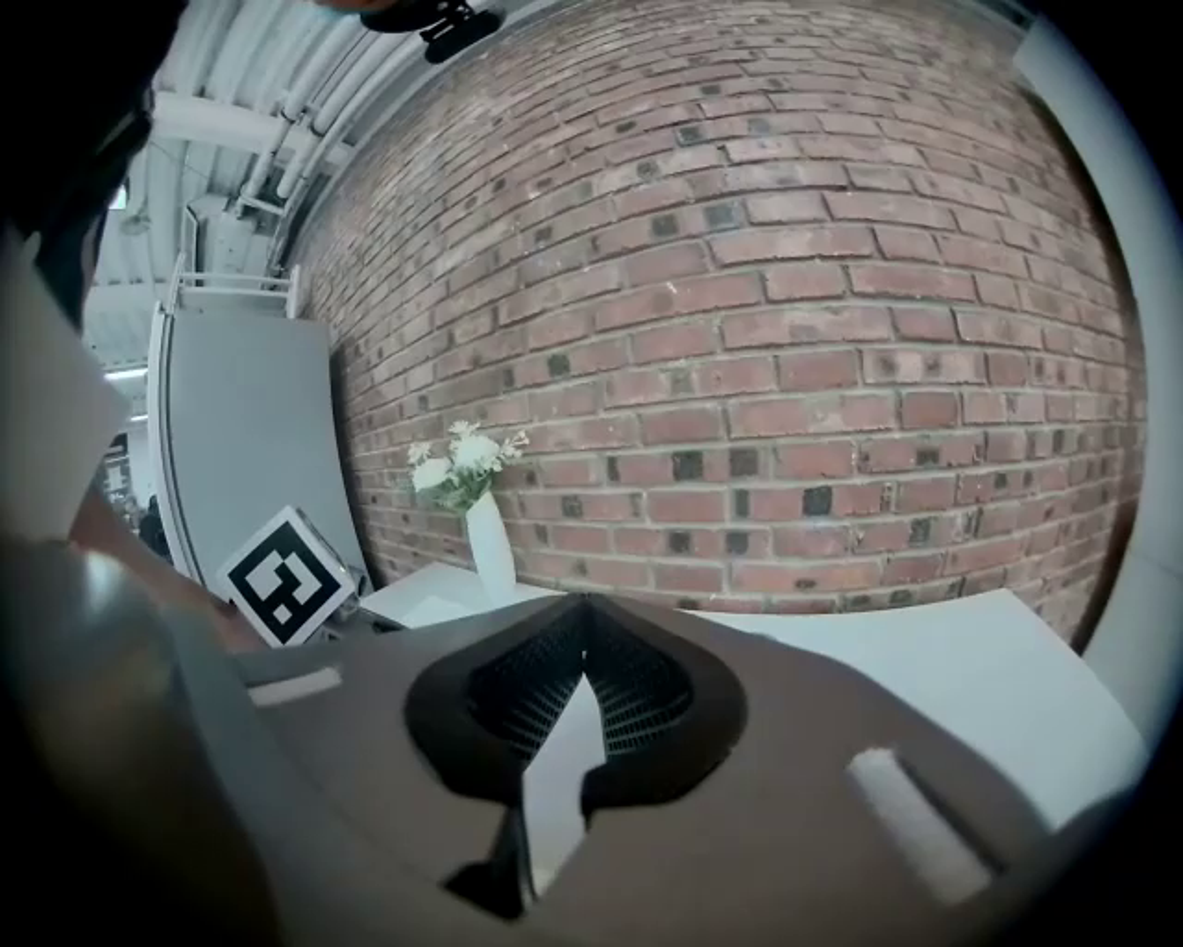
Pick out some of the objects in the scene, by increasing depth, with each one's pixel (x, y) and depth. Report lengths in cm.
white flower bouquet: [455, 481]; 41.1 cm
white vase: [488, 542]; 48.7 cm

